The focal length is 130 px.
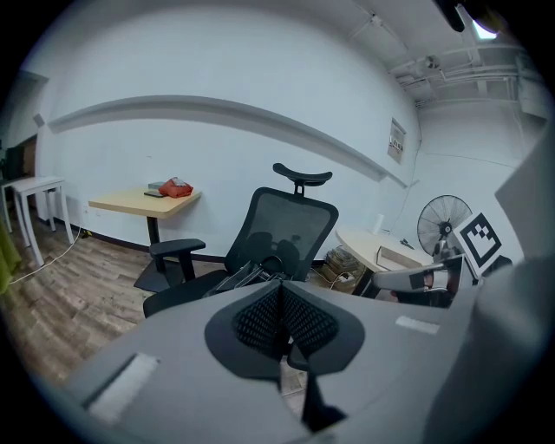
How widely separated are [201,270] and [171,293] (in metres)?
0.814

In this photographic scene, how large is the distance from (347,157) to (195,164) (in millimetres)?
1459

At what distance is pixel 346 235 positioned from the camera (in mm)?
702

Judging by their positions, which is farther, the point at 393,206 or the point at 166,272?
the point at 393,206

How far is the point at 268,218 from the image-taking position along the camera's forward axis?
741 mm

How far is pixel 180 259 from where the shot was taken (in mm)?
462

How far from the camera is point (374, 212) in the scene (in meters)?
1.610

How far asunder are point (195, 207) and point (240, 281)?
2.824ft

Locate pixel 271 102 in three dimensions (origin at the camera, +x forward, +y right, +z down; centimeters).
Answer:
(78.7, -5.2, -88.9)

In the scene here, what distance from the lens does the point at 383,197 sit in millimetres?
1496

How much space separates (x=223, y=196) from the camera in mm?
1051

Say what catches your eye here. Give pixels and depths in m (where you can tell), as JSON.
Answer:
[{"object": "fan", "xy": [442, 227]}, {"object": "bag", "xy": [249, 276], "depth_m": 0.512}]

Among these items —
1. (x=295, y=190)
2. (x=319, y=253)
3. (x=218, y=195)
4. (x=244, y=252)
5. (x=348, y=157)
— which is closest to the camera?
(x=244, y=252)

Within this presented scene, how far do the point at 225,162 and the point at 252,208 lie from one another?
20.36 inches

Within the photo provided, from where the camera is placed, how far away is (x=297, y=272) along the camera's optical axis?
1.902 ft

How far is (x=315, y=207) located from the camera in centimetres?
70.6

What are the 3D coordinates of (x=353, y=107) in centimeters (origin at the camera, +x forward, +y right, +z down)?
(93.7, 73.1, -111.7)

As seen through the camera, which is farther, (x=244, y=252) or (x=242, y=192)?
(x=242, y=192)
